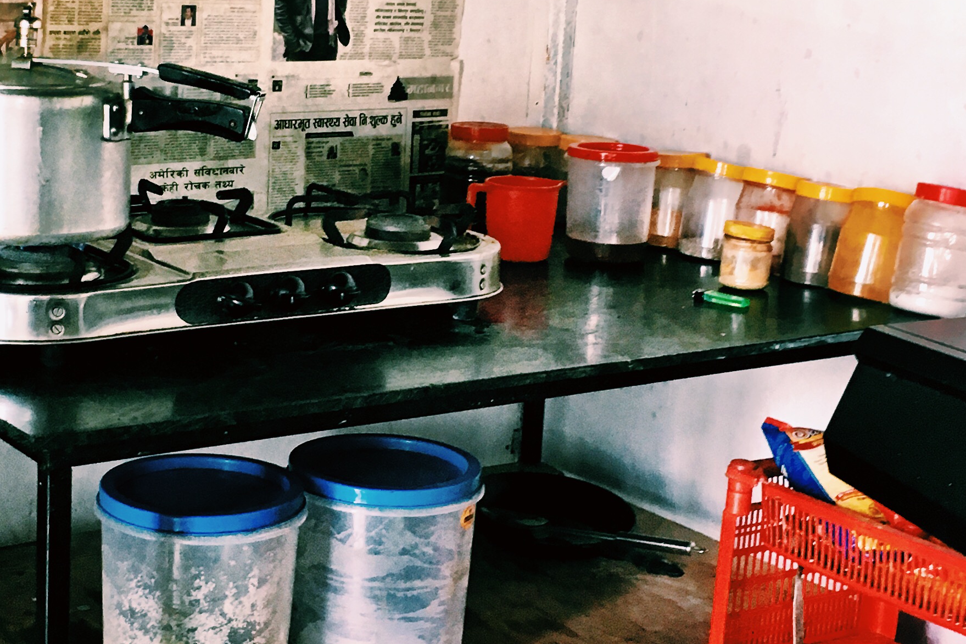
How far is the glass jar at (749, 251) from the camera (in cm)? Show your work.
Opposite edges: (746, 222), (746, 292)
Actual span ≈ 9.3 cm
Apparent span = 292 − 222 = 70 px
Focal length ≈ 1860 px
Distance = focal length × actual span ÷ apparent span = 1860 × 9.3 ÷ 70 = 247.1 cm
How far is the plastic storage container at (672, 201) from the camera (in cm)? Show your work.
Opposite edges: (683, 153), (655, 247)
Actual span ≈ 14.4 cm
Apparent span = √((683 − 655)² + (247 − 153)²) = 98 px
Distance = focal length × actual span ÷ apparent span = 1860 × 14.4 ÷ 98 = 273.3 cm
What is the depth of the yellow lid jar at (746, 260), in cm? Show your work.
Opposite edges: (746, 222), (746, 292)
Actual span ≈ 9.3 cm
Apparent span = 292 − 222 = 70 px
Distance = focal length × actual span ÷ apparent span = 1860 × 9.3 ÷ 70 = 247.1 cm
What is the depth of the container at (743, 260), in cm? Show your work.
Opposite edges: (746, 223), (746, 292)
Actual span ≈ 9.2 cm
Apparent span = 292 − 223 = 69 px
Distance = focal length × actual span ÷ apparent span = 1860 × 9.2 ÷ 69 = 248.0 cm
